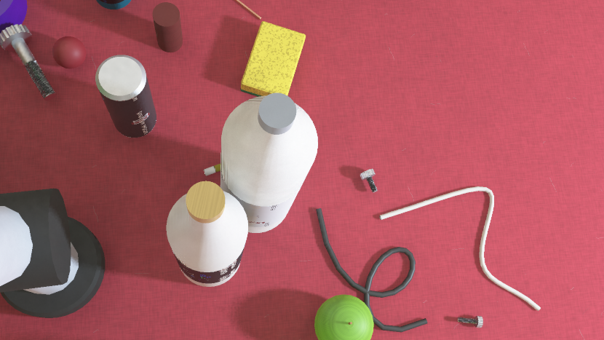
Q: distance between the can at (126, 95) and the bolt at (369, 178)? Answer in cm. Answer in JSON.
Answer:
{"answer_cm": 31.6}
closer one? the can at (126, 95) / the bolt at (369, 178)
Answer in JSON.
Answer:
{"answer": "can"}
Work out how far pixel (62, 319) is from the camera's viewpoint. Answer in cm. Answer in JSON.
Answer:
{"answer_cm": 75.1}
From the camera, how far is the bottle at (266, 157)? Answer in cm. Answer in JSON.
Answer:
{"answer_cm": 55.5}
Find the distance between pixel (100, 255) and the camera. Answer in cm. Answer in JSON.
Answer:
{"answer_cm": 74.5}
Tell me the distance between the camera and pixel (310, 60). Answer in cm. Answer in JSON.
Answer:
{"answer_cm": 87.7}
the depth at pixel (418, 137)? Answer in cm. Answer in JSON.
Answer:
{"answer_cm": 86.6}
